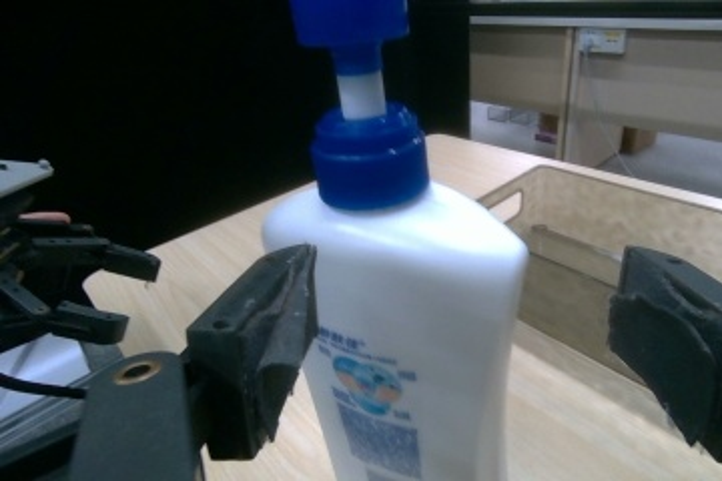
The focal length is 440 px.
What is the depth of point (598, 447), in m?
0.278
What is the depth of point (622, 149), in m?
2.180
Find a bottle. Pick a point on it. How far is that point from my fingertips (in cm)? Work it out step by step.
Where the fingertips would meet: at (459, 265), depth ≈ 11.2 cm
Bottle: at (420, 261), depth ≈ 13.0 cm
Forward = object depth − fingertip depth = 13.0 − 11.2 = 1.8 cm
Right of the fingertips ≈ -1.0 cm
Down from the fingertips ≈ 0.0 cm
Total distance = √(forward² + right² + down²) = √(1.8² + (-1.0)² + 0.0²) = 2.1 cm
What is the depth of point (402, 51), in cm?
152.1
